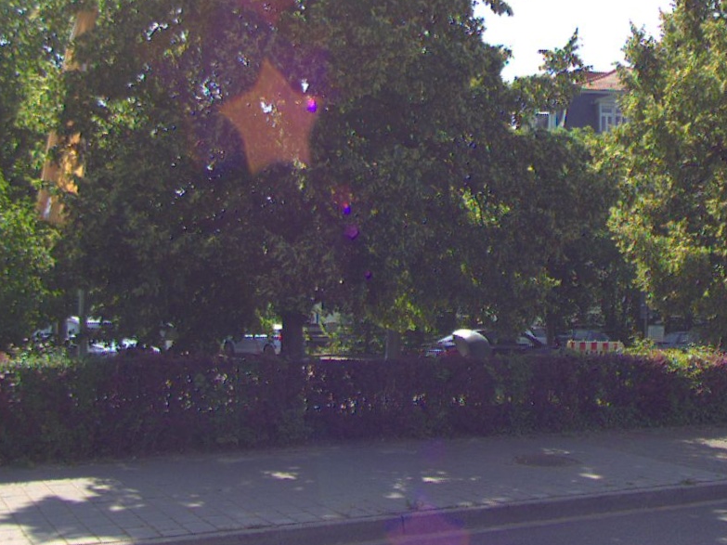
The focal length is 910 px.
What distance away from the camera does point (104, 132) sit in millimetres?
11166

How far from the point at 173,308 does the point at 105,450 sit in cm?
339

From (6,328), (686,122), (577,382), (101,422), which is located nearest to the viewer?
(101,422)

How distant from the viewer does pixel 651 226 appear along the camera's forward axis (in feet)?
61.7

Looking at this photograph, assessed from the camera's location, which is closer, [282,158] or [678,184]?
[282,158]

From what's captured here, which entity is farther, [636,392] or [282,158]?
[636,392]

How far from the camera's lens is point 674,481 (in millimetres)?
8269

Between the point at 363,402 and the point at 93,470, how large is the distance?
3229mm

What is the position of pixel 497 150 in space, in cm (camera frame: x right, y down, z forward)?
(174, -152, 1194)

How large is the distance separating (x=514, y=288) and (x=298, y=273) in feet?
11.8

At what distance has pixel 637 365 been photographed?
40.5 ft

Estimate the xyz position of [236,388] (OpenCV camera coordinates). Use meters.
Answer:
(-1.31, 1.16, 9.46)

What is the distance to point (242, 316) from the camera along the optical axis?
13.6 m

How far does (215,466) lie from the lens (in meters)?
8.27

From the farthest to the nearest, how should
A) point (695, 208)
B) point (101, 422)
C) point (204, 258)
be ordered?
1. point (695, 208)
2. point (204, 258)
3. point (101, 422)

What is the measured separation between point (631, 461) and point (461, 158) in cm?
430

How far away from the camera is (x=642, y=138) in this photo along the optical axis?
1888 cm

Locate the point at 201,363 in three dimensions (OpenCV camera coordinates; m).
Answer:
(-1.64, 0.90, 9.30)

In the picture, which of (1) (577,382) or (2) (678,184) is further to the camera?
(2) (678,184)

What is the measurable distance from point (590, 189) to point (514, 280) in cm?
225

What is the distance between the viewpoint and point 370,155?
1044cm

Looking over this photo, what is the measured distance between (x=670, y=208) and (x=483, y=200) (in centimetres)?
750

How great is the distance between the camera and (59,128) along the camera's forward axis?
1130 cm
